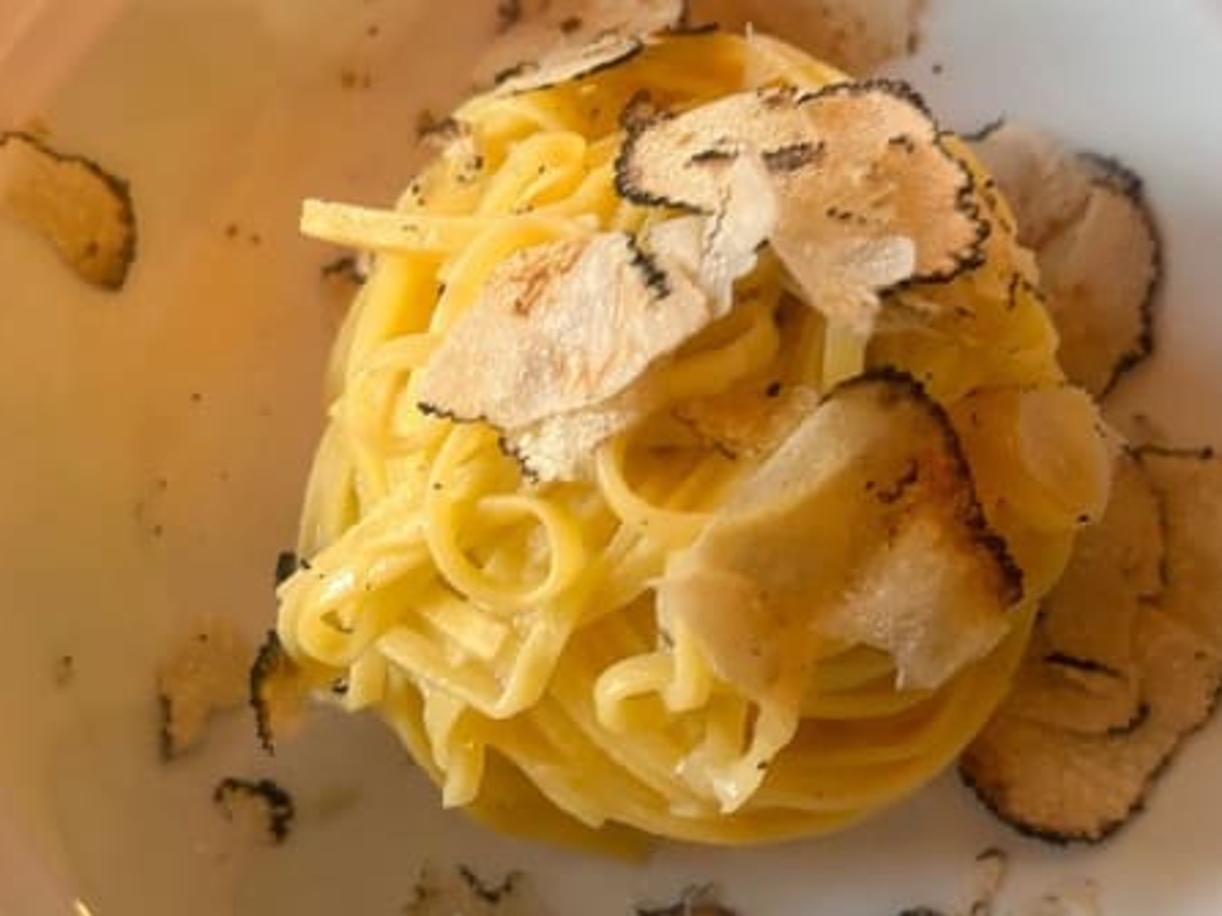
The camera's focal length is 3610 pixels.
Query: For a two-finger grasp, how wide is the black truffle shaving near (105, 179), in mm?
Result: 13
Query: Is the tagliolini pasta near (600, 542) more than 100 millimeters in width?
Result: no
